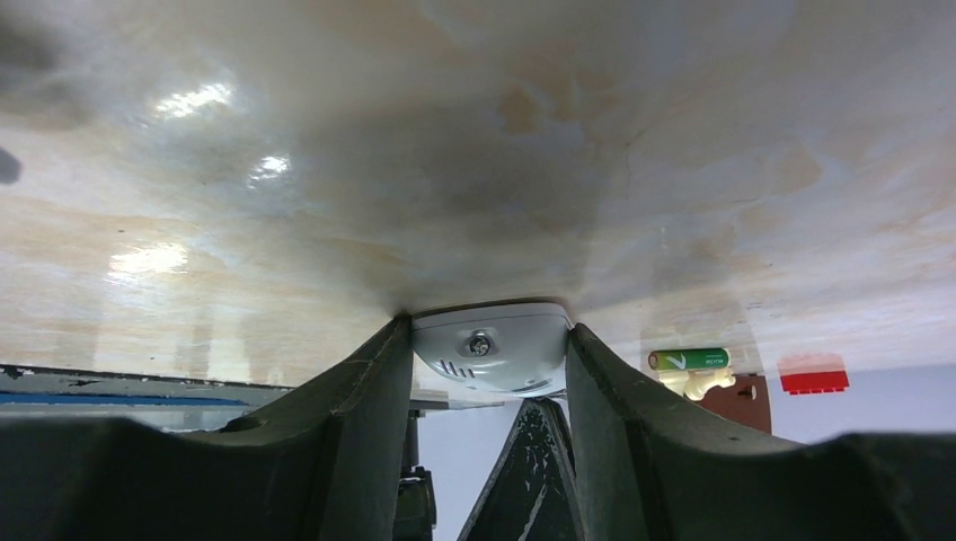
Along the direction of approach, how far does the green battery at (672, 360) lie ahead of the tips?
5.0 centimetres
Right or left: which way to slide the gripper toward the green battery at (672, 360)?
Right
